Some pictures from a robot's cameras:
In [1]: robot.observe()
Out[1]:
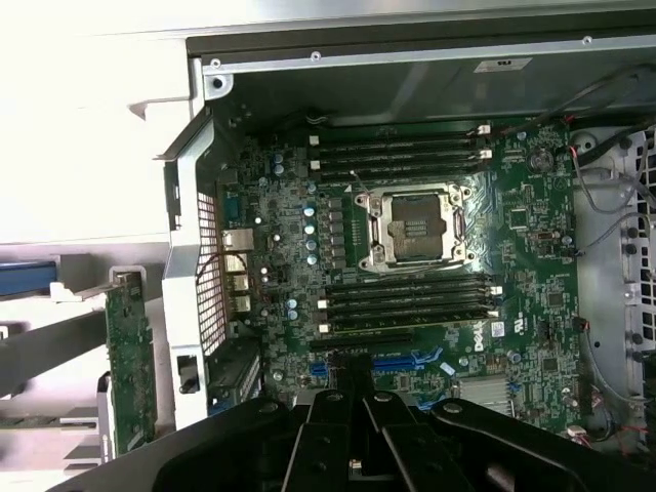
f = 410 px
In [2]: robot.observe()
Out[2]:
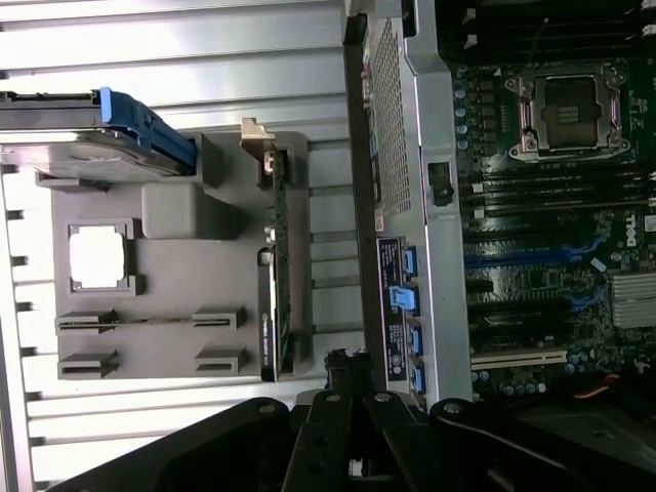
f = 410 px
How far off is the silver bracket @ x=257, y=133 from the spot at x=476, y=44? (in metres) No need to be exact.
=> approx 0.21 meters
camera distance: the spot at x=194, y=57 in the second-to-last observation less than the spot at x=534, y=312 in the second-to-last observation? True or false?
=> True.
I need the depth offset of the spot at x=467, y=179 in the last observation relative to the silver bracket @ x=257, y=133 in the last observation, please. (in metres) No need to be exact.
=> 0.11 meters behind.
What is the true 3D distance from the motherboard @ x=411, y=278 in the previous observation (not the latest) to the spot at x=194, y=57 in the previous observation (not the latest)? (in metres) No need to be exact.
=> About 0.24 meters, straight-line.
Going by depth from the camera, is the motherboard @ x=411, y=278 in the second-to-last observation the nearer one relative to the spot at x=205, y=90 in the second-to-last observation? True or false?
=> False.
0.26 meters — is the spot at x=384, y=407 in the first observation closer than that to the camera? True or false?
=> True.
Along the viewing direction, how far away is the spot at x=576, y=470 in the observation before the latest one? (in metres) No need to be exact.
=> Roughly 0.08 meters.
